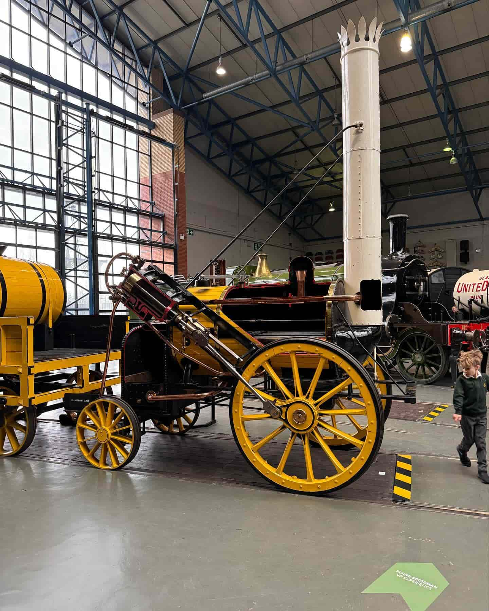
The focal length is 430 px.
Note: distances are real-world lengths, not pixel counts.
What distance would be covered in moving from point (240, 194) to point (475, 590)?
25.8 meters

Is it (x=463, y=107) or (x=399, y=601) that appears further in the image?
(x=463, y=107)

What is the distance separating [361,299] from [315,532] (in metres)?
2.00

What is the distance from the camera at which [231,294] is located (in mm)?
4496

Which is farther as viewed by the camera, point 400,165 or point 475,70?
point 400,165

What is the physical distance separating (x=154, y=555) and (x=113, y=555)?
0.80 ft

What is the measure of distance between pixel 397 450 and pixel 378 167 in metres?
2.85

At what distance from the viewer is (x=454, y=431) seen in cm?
516

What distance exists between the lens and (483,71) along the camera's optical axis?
15.7 m

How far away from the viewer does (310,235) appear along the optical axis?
1270 inches

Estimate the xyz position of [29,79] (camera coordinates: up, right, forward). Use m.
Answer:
(8.13, -7.75, 15.48)

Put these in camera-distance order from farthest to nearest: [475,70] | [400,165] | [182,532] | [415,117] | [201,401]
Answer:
[400,165] > [415,117] > [475,70] > [201,401] > [182,532]

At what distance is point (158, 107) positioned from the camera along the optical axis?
20.6 metres

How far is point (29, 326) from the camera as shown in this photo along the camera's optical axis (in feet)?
13.6

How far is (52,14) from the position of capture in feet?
53.7

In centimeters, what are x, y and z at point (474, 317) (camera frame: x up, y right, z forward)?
(-28, 541, 1011)

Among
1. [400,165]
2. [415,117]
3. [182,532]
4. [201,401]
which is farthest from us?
[400,165]

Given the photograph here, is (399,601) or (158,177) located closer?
(399,601)

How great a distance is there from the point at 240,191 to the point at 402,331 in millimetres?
19479

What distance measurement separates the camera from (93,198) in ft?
53.4

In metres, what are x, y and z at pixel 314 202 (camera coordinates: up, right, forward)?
(7.13, 4.83, 29.72)

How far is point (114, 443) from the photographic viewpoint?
3936mm

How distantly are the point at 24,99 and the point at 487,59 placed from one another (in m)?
16.6
